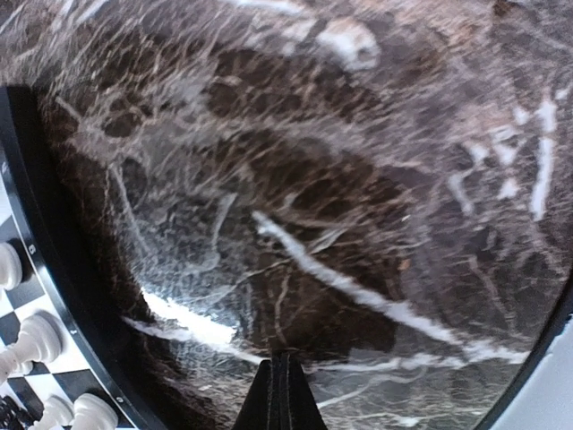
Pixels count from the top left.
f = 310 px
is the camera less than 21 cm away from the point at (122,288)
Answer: Yes.
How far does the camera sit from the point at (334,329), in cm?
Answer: Roughly 9.2 cm.
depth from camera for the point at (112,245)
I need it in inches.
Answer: Roughly 3.8 in.
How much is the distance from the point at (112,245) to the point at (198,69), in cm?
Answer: Roughly 6.6 cm.
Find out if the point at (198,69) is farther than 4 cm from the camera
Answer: Yes.
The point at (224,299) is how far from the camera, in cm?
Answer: Roughly 9.5 cm.
